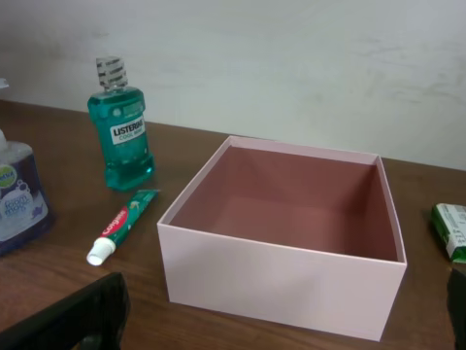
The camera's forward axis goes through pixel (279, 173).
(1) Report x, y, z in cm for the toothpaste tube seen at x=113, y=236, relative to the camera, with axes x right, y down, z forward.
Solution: [-18.0, 6.8, 33.9]
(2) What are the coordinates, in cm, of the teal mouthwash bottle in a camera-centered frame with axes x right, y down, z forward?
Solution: [-21.0, -8.7, 39.9]
